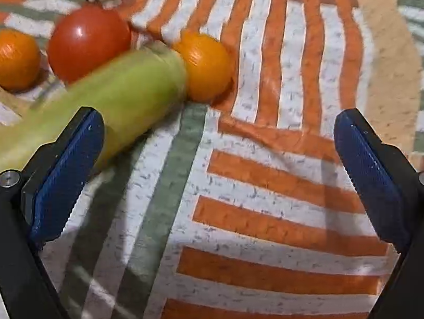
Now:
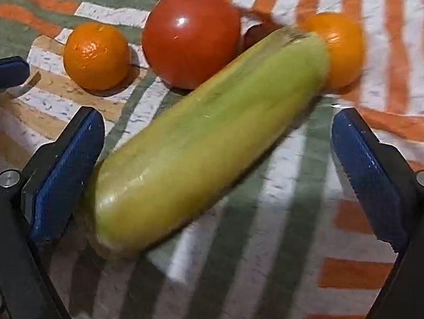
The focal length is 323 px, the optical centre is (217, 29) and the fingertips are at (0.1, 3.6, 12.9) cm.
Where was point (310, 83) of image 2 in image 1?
[167, 93]
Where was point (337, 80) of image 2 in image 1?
[197, 92]
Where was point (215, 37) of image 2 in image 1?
[102, 50]
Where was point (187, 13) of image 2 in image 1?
[84, 29]
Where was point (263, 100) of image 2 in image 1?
[118, 104]
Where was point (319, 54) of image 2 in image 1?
[176, 70]
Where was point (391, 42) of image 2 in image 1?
[267, 61]
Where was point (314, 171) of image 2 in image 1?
[178, 167]
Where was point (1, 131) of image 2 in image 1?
out of view
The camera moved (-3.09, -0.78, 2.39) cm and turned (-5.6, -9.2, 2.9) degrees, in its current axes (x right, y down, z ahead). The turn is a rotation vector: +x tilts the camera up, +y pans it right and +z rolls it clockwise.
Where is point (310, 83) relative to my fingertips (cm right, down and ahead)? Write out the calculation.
Same point in image 1: (167, 93)
Lens distortion: small
Corrected for the turn = (167, 93) rotated by (5.6, 9.2, -2.9) degrees = (222, 61)
Shift in x = 222 − 310 = -88 px
Pixels from centre = 222 − 217 = 5 px
Depth = (focal length × move right − pixels from centre × move ahead) / shift = (323 × (-3.09) − 5 × 2.39) / (-88) = (-998.07 − 11.95) / (-88) = -1010.02 / (-88) = 11.5 cm
Right of the camera ≈ 3.5 cm
Down from the camera ≈ 2.0 cm
From the fingertips = (right, down, depth) − fingertips = (3.5, 2.0, 11.5) − (0.1, 3.6, 12.9) = (3.4, -1.6, -1.4) cm
Would the fingertips close on that exact spot? no
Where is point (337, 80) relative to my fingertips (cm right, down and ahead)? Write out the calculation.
Same point in image 1: (197, 92)
Lens distortion: too large to triangulate
Depth by eye ≈ 13.2 cm
Right of the camera ≈ 5.2 cm
Down from the camera ≈ 2.2 cm
From the fingertips = (right, down, depth) − fingertips = (5.2, 2.2, 13.2) − (0.1, 3.6, 12.9) = (5.1, -1.4, 0.3) cm
Would the fingertips close on that exact spot? no
